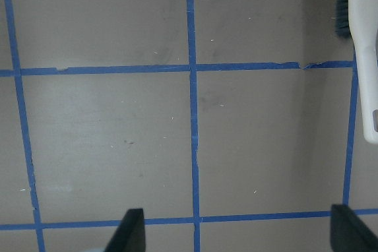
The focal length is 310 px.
Operator question: how far should I jog the arm left/right and up/down to center on the brush at (x=367, y=23)?
A. 18 centimetres to the right, 13 centimetres down B. 18 centimetres to the left, 13 centimetres down C. 18 centimetres to the right, 13 centimetres up D. 18 centimetres to the left, 13 centimetres up
Answer:
C
What's the along-axis gap between the gripper tips and the brush at (x=367, y=23)?
A. 229 centimetres B. 23 centimetres C. 106 centimetres D. 50 centimetres
Answer:
B
